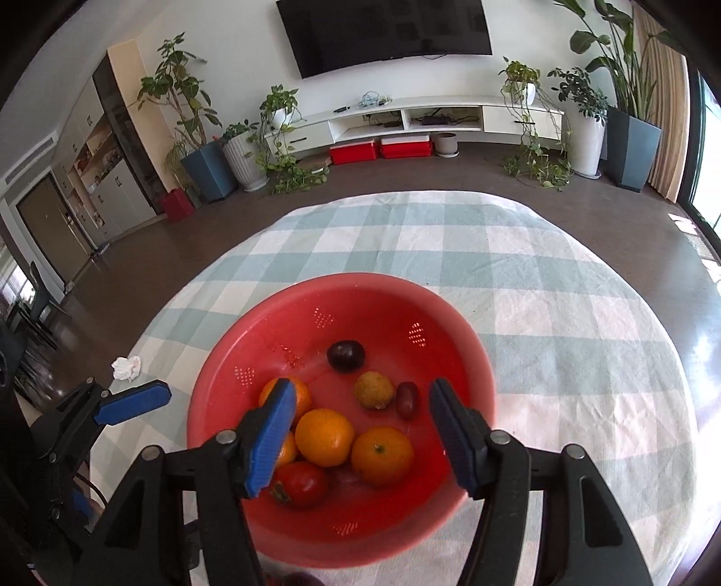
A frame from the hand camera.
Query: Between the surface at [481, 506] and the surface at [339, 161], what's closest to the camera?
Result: the surface at [481, 506]
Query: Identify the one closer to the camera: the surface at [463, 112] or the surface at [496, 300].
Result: the surface at [496, 300]
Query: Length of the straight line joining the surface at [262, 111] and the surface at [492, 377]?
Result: around 219.4 cm
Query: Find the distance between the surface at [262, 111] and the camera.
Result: around 152.0 cm
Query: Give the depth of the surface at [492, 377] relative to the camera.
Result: around 13.1 cm
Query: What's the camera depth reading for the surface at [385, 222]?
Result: around 34.8 cm
